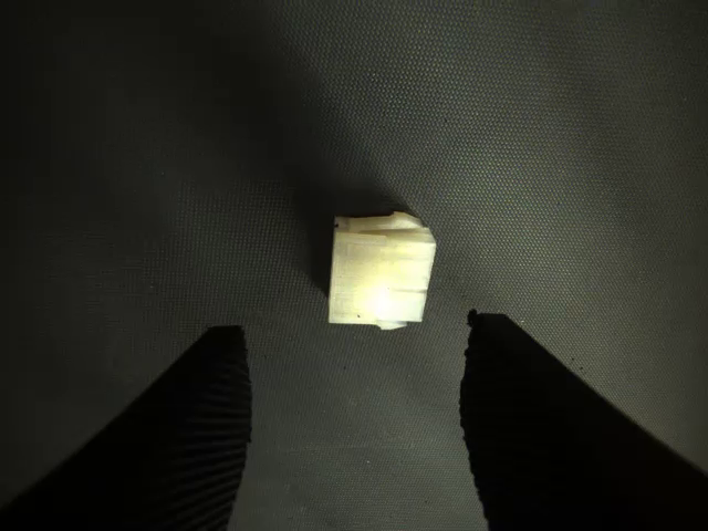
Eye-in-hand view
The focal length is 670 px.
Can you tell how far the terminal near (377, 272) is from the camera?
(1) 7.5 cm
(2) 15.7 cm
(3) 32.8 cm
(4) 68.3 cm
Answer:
2
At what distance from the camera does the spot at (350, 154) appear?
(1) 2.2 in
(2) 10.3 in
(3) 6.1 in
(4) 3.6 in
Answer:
3
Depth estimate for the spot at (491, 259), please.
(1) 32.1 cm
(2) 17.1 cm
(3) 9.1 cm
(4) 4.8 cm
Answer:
2
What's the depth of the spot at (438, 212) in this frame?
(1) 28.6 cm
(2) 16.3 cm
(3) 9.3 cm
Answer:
2
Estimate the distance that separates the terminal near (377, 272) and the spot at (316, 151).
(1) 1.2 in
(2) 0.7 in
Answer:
1
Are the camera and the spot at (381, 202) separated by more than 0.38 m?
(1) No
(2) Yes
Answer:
1
